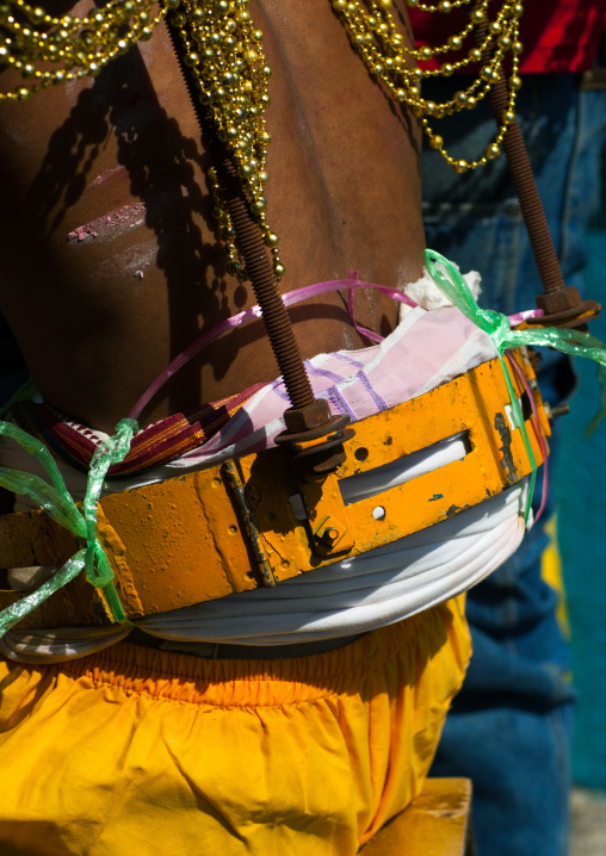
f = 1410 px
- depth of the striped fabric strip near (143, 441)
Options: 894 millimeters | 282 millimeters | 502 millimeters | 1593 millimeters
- 894 millimeters
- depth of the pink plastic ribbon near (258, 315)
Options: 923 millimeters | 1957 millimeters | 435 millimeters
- 923 millimeters
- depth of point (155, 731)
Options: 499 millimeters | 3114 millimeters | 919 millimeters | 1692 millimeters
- 919 millimeters
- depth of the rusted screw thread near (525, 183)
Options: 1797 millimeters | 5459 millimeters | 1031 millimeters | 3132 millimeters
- 1031 millimeters
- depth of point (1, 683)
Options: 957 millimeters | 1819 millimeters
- 957 millimeters
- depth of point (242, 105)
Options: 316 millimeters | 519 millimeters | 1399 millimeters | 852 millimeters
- 852 millimeters
